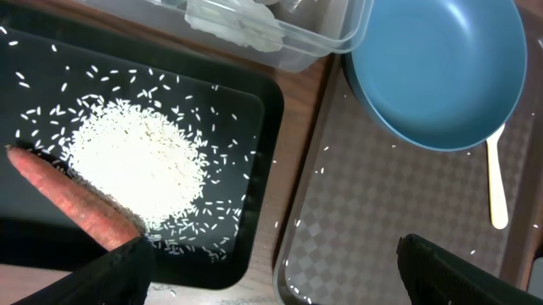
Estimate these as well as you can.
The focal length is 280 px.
Input: Estimate the camera's range to the yellow spoon near (494, 183). No need to be exact. Spell it out.
Output: thirty-three centimetres
Input: Depth of the dark brown serving tray near (383, 224) from the viewer? No need to be exact. Spell it out.
Output: thirty centimetres
Input: From the camera's point of view, is the spot at pixel (303, 264) more than 64 centimetres away?
Output: no
Input: Depth of the large dark blue bowl near (437, 69) from the viewer? No need to be exact. Spell it out.
Output: thirty-two centimetres
Input: Give me the depth of the shallow black tray near (254, 110). No need to be exact. Spell it out.
Output: twenty-eight centimetres
Input: Need the closer of the spot at pixel (160, 154) and the spot at pixel (451, 99) to the camera.
Output: the spot at pixel (160, 154)
Input: Of the spot at pixel (41, 15) and the spot at pixel (385, 105), which has the smaller depth?
Output: the spot at pixel (41, 15)
